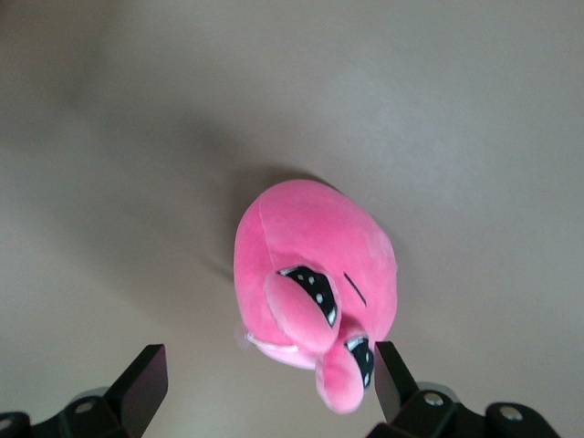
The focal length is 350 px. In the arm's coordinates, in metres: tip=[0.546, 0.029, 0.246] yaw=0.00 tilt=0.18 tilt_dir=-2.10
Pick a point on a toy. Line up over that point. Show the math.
Toy: at (315, 284)
Going straight down, the gripper lands at: (288, 274)
Offset right in the picture ≈ 0.018 m
Offset up in the picture ≈ -0.009 m
Picture right, in the arm's axes = (cos(yaw), sin(yaw)) = (cos(0.00), sin(0.00)) = (1.000, 0.000)
Picture up, in the arm's axes = (-sin(yaw), cos(yaw)) = (0.000, 1.000)
Move = offset right · picture right + offset up · picture up = 0.018 · (1.000, 0.000) + (-0.009) · (0.000, 1.000) = (0.018, -0.009) m
New position = tip + move = (0.546, 0.029) + (0.018, -0.009) = (0.564, 0.020) m
Distance to move = √(0.018² + (-0.009)²) = 0.02012 m
Already lined up (within 0.02 m)? 0.02012 ≥ 0.02, so no
